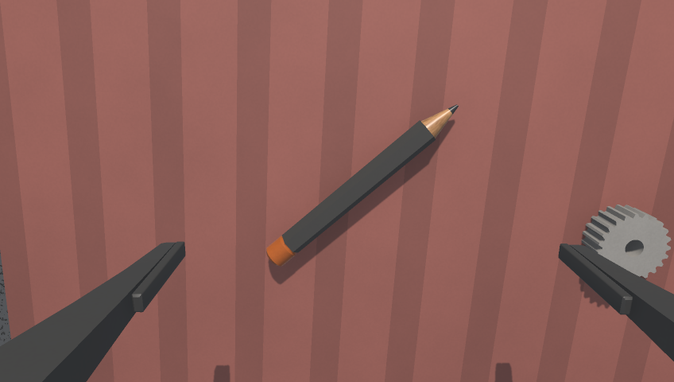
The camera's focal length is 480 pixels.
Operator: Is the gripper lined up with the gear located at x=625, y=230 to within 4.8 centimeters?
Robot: No
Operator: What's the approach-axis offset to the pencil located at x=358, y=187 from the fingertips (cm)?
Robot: 4.1 centimeters
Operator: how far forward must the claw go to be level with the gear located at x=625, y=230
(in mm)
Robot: 35 millimeters
